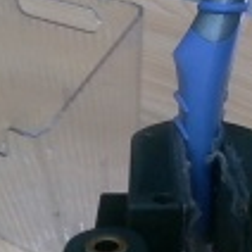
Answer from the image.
Q1. What's the range from the camera to the toothbrush at column 210, row 63? Tell me briefly.
A1. Approximately 92 millimetres.

Q2. Which of pixel column 182, row 205 or pixel column 103, row 77 is the shorter distance from the camera? Tell me briefly.
A2. Pixel column 182, row 205 is closer.

Q3. Could you estimate how far pixel column 122, row 108 is from the camera? Tell me briefly.
A3. About 260 millimetres.

Q4. please estimate depth for pixel column 198, row 48
Tell me briefly.
A4. About 92 millimetres from the camera.

Q5. As seen in the photo, which lies farther from the camera: pixel column 98, row 250 or pixel column 103, row 70? Tell me briefly.
A5. I think pixel column 103, row 70.

